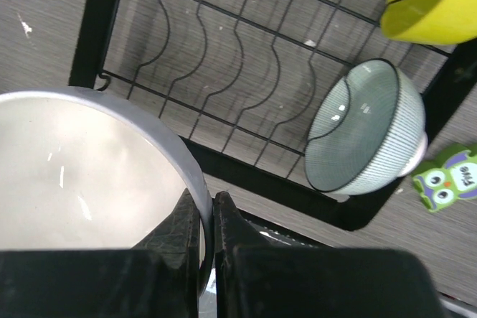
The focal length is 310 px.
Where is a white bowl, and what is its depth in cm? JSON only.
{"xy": [59, 170], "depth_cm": 16.2}
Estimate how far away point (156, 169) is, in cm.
16.0
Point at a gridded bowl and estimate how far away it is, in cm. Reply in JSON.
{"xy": [384, 146], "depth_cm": 19.7}
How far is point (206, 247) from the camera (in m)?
0.110
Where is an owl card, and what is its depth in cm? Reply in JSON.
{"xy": [452, 177], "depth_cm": 29.9}
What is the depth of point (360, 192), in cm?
23.0
